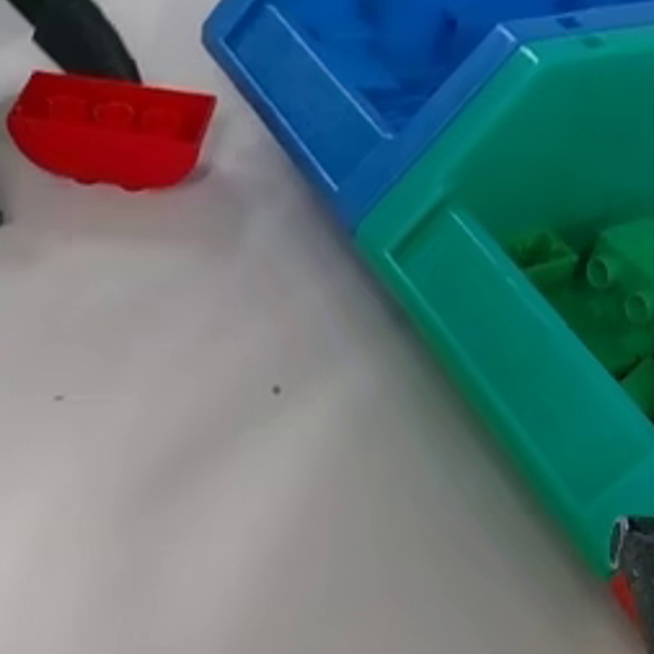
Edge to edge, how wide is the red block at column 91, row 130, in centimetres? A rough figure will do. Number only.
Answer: 3
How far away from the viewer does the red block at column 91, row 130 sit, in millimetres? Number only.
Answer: 320
